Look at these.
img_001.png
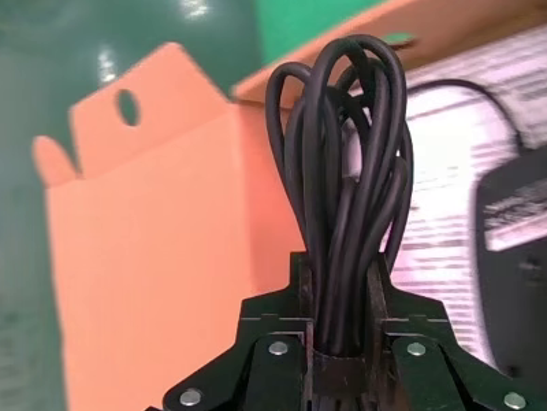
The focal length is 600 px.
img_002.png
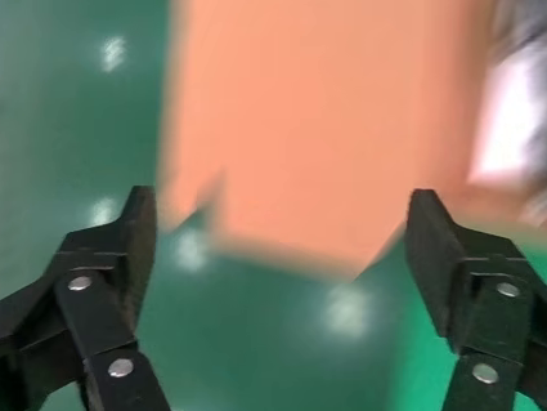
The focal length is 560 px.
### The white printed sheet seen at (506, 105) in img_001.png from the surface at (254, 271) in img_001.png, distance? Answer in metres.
0.141 m

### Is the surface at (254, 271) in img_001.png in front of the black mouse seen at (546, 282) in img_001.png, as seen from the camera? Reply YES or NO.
NO

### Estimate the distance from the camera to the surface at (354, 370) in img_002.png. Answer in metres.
0.444 m

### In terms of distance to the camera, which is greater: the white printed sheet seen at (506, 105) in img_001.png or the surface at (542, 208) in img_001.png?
the white printed sheet seen at (506, 105) in img_001.png

